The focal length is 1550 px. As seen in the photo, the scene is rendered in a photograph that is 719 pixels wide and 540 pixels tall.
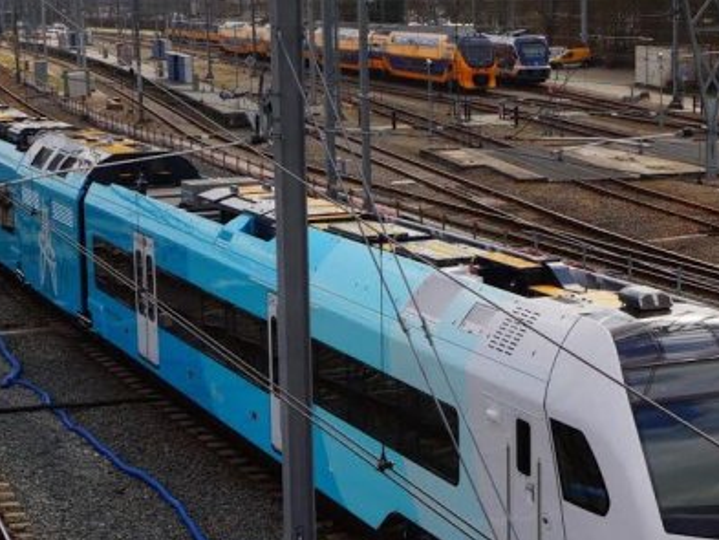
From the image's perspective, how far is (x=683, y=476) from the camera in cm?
958

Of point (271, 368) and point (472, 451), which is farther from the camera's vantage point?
point (271, 368)

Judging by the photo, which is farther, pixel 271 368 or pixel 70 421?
pixel 70 421

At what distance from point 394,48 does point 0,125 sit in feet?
118

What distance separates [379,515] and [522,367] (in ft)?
8.82

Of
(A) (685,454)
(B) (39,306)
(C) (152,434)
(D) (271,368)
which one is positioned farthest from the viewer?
(B) (39,306)

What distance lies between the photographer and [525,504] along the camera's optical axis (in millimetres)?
10267

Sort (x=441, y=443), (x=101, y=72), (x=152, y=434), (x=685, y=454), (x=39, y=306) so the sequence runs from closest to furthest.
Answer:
(x=685, y=454)
(x=441, y=443)
(x=152, y=434)
(x=39, y=306)
(x=101, y=72)

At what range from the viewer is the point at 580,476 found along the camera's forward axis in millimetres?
9727

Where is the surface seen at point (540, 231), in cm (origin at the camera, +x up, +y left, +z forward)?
(74, -352, 3040)

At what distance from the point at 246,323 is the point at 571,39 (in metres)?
62.3

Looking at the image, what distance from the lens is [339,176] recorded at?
11.4 m

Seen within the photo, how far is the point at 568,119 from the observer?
50002 mm

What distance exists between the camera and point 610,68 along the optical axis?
233 ft

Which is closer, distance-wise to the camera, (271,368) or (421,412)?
(421,412)

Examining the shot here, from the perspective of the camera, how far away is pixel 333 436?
13.1 meters

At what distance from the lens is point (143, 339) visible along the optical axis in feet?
61.1

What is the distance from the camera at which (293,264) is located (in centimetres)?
1094

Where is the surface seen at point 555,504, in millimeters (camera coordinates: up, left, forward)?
(-1497, -1250, 9929)

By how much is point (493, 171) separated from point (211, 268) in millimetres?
26047

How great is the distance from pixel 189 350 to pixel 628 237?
15702 millimetres

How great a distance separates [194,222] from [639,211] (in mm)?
19005

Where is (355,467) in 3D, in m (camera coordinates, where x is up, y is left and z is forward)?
(-1.64, 0.03, 12.89)
